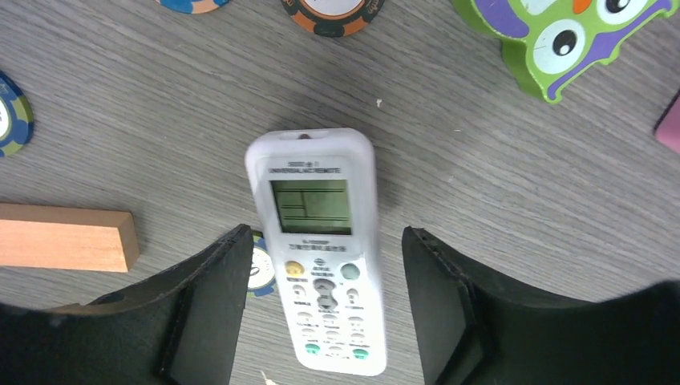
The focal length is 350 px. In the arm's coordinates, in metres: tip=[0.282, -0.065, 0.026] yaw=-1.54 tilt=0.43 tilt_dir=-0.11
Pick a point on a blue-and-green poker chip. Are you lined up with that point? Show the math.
Blue-and-green poker chip: at (20, 120)
Spot straight below the gripper: (332, 236)
Offset right in the picture ≈ -0.121 m
Offset up in the picture ≈ 0.049 m
Picture right, in the arm's axes = (cos(yaw), sin(yaw)) = (cos(-1.54), sin(-1.54)) = (0.031, -1.000)
Picture up, in the arm's axes = (-sin(yaw), cos(yaw)) = (1.000, 0.031)
Move = offset right × picture right + offset up × picture up = -0.121 × (0.031, -1.000) + 0.049 × (1.000, 0.031) = (0.045, 0.123) m
Target = tip + move = (0.282, -0.065) + (0.045, 0.123) = (0.327, 0.058) m
Length of the move = √(0.045² + 0.123²) = 0.131 m
Lined up (within 0.02 m)? 0.131 ≥ 0.02, so no
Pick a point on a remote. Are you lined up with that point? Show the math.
Remote: at (310, 166)
Spot straight below the gripper: (332, 236)
Offset right in the picture ≈ -0.009 m
Offset up in the picture ≈ 0.039 m
Picture right, in the arm's axes = (cos(yaw), sin(yaw)) = (cos(-1.54), sin(-1.54)) = (0.031, -1.000)
Picture up, in the arm's axes = (-sin(yaw), cos(yaw)) = (1.000, 0.031)
Move = offset right × picture right + offset up × picture up = -0.009 × (0.031, -1.000) + 0.039 × (1.000, 0.031) = (0.039, 0.010) m
Target = tip + move = (0.282, -0.065) + (0.039, 0.010) = (0.321, -0.055) m
Length of the move = √(0.039² + 0.010²) = 0.040 m
Lined up (within 0.02 m)? 0.040 ≥ 0.02, so no
